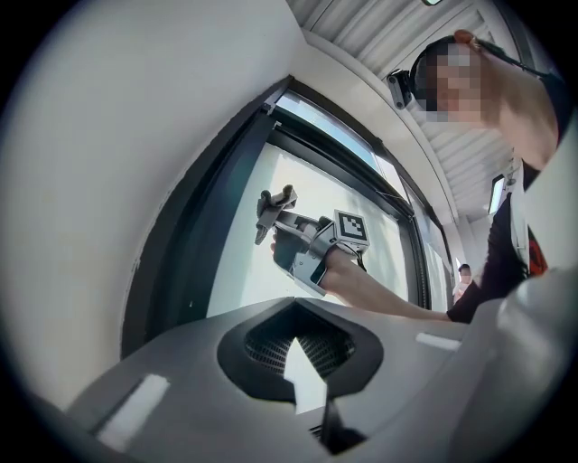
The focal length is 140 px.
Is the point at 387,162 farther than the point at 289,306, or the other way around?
the point at 387,162

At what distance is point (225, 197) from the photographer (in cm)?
19.9

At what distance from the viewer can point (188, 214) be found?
0.525 ft

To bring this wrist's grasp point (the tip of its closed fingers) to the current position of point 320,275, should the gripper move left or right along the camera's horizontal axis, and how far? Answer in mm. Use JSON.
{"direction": "right", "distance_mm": 40}

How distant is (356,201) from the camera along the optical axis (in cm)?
53.2

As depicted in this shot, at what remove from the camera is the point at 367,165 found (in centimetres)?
44.9

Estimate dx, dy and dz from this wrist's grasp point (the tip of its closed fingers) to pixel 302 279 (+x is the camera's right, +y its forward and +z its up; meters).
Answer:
(0.013, 0.088, -0.019)

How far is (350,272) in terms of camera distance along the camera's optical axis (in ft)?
0.641

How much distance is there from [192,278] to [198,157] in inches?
7.14

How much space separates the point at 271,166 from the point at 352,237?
0.995 ft

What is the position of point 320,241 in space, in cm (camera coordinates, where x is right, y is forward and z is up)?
(4.9, 21.2, -1.6)

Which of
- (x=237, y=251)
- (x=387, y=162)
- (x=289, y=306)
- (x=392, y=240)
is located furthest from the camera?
(x=387, y=162)

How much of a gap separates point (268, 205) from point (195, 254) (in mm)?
137

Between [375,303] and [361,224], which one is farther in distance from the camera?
[361,224]

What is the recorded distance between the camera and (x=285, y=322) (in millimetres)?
87

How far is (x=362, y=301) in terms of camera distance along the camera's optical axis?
18.2cm

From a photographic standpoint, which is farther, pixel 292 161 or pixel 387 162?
pixel 387 162

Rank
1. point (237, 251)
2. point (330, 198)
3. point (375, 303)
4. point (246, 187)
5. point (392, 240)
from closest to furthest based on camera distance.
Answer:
point (375, 303), point (237, 251), point (246, 187), point (330, 198), point (392, 240)

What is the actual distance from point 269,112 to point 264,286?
0.455 m

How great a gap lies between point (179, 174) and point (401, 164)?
188.8 centimetres

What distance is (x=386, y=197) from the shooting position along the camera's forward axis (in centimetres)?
53.4

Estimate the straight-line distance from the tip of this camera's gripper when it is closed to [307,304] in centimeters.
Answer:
1.9

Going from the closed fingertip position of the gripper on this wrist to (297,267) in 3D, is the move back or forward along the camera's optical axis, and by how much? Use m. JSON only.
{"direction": "forward", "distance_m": 0.098}

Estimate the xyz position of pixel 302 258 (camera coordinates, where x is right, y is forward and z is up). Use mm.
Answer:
(21, 215, -42)

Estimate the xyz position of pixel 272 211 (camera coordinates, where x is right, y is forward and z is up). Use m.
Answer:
(-0.029, 0.233, 0.036)

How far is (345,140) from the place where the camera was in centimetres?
82.8

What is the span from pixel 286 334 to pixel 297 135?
471mm
